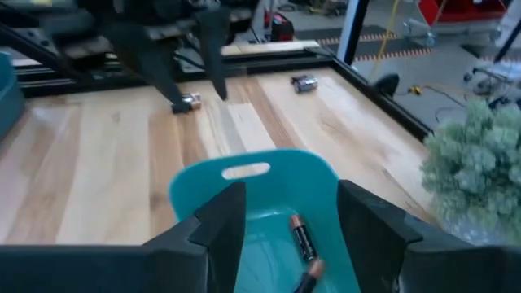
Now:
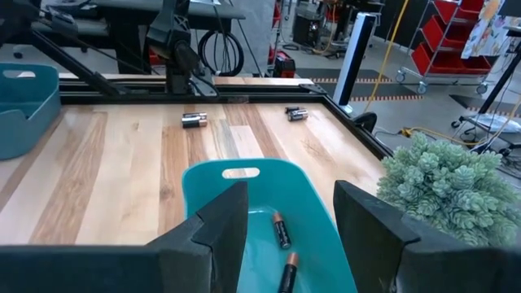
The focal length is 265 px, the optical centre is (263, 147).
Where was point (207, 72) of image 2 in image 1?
[196, 42]
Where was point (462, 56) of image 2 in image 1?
[475, 1]
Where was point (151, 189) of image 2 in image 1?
[138, 197]
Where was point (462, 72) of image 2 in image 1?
[474, 17]
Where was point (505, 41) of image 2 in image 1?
out of view
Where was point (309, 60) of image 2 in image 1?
[308, 21]
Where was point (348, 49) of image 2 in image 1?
[350, 4]
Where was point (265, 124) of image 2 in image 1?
[270, 99]
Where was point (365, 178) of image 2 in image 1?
[395, 156]
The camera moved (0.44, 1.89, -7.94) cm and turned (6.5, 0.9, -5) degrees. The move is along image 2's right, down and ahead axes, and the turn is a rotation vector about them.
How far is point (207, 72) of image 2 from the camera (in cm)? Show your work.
In image 1: (196, 42)
Lens distortion: small
With the camera's turn undone = (196, 42) rotated by (-6.5, -0.9, 5) degrees = (202, 70)
Parallax in x = 202 - 207 = -5 px, too small to triangulate
Depth by eye ≈ 71.1 cm
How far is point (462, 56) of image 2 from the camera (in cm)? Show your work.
In image 1: (475, 1)
Lens distortion: small
With the camera's turn undone = (475, 1) rotated by (-6.5, -0.9, 5) degrees = (468, 57)
Parallax in x = 468 - 462 = 6 px, too small to triangulate
Depth by eye ≈ 310.4 cm
